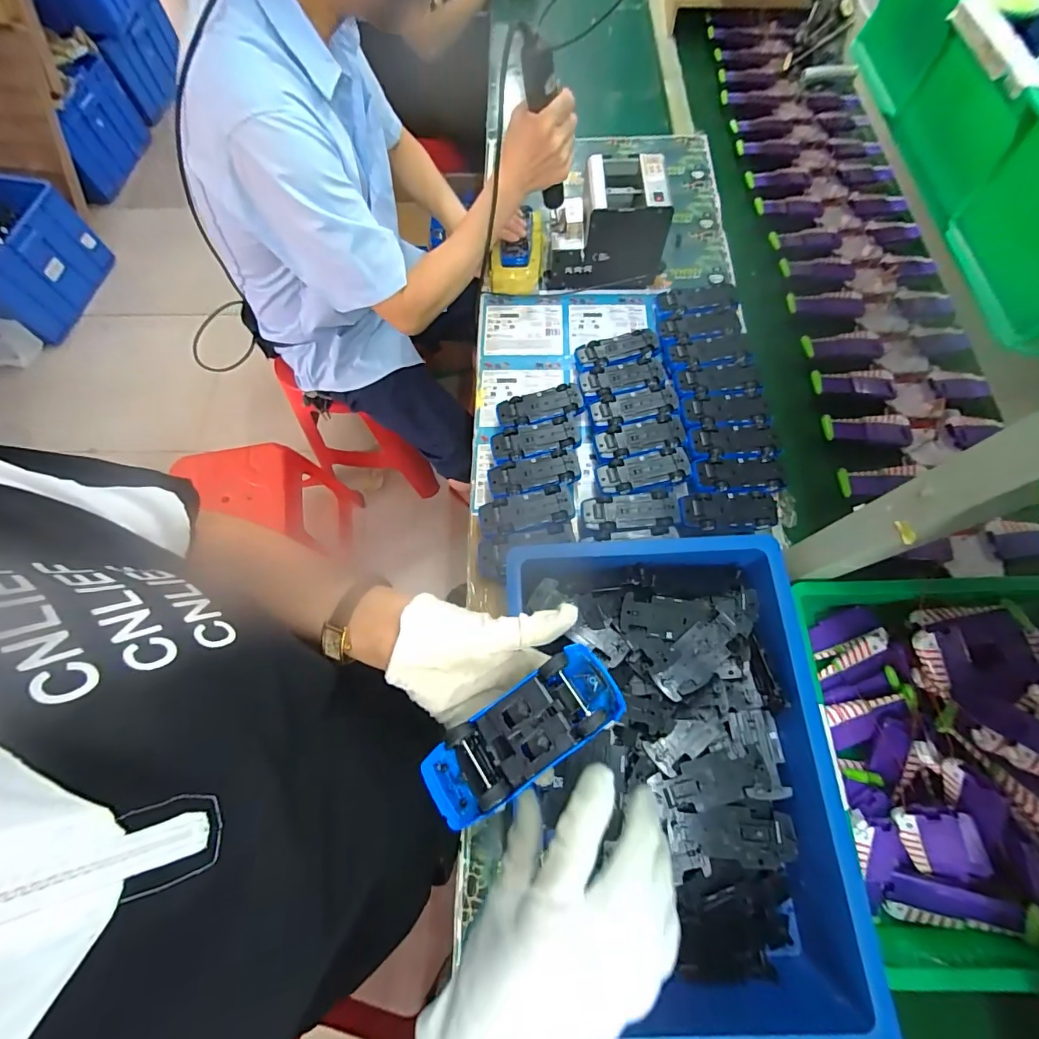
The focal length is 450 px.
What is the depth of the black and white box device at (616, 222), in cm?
75.9
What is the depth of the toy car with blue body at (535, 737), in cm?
29.0
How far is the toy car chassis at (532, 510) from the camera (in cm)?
63.5
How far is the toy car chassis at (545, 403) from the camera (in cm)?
69.5
